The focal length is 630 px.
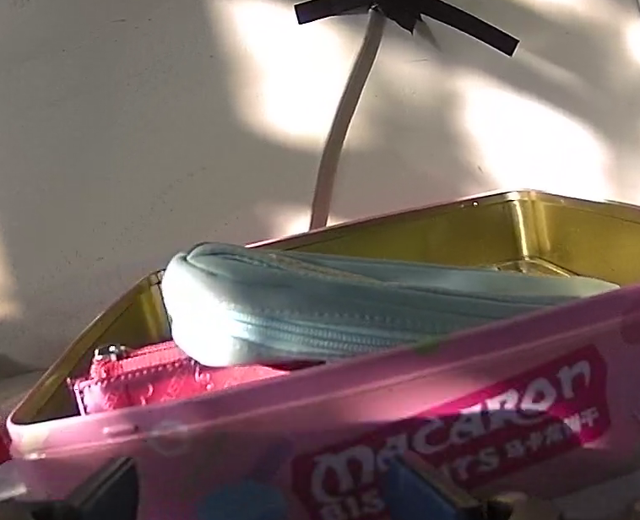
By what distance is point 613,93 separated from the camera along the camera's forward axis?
0.54 meters

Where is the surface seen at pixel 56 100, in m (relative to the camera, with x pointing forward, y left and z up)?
(0.501, 0.225, 0.143)

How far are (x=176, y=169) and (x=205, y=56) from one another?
0.10 metres

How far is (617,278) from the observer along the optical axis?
1.165 ft

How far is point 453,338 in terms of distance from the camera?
18.5 centimetres

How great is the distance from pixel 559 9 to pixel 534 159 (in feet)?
0.47

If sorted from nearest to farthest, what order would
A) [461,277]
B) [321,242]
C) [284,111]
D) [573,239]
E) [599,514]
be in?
[599,514] → [461,277] → [573,239] → [321,242] → [284,111]

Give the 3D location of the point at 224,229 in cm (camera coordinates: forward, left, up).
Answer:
(53.6, 8.2, 2.7)

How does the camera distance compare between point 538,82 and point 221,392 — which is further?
point 538,82

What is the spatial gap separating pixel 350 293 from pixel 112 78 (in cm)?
38.3

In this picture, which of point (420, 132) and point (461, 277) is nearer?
point (461, 277)

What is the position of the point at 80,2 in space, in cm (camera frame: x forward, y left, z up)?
(48.6, 20.1, 22.8)

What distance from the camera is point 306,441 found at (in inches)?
7.37

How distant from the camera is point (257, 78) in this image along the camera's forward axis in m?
0.51

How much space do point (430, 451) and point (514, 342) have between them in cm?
4.3

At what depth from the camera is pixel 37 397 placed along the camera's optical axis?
0.22m

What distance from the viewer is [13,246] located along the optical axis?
20.53 inches

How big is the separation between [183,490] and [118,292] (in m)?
0.38

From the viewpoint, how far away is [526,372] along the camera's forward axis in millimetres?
189

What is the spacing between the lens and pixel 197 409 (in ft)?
0.60

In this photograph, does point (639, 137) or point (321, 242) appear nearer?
point (321, 242)

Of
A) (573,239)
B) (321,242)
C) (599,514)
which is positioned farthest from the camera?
(321,242)

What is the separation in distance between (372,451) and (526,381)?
5.4 centimetres
